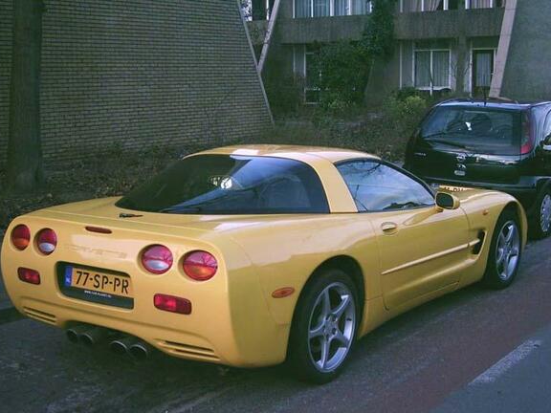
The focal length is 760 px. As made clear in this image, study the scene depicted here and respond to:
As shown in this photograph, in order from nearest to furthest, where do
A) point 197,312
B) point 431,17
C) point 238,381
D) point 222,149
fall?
1. point 197,312
2. point 238,381
3. point 222,149
4. point 431,17

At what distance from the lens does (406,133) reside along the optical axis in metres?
17.7

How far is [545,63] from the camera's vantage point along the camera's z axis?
26117mm

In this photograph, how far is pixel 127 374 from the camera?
15.6 feet

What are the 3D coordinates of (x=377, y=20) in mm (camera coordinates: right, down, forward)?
(3930, -7178, 29213)

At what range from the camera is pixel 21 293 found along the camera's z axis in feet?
15.3

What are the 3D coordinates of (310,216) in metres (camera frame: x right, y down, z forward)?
(0.22, 0.06, 4.68)

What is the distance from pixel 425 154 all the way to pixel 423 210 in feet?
13.0

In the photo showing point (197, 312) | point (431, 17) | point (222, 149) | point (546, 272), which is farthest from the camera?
point (431, 17)

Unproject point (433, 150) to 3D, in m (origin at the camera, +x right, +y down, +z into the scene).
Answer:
(1.96, -0.69, 9.38)

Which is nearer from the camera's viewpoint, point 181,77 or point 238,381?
point 238,381

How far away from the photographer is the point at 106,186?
36.1 feet

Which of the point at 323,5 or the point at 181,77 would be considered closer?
the point at 181,77

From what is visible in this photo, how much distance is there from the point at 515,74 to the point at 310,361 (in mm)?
22944

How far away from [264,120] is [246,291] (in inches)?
598

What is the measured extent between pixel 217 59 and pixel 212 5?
1.23m

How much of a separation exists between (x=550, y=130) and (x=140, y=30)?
362 inches

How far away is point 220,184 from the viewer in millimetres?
4890

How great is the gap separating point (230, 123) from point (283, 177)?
13.1m

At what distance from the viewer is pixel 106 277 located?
425 cm

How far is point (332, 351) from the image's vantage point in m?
4.69

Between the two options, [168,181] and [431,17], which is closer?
[168,181]

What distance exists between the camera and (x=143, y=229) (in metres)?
4.25
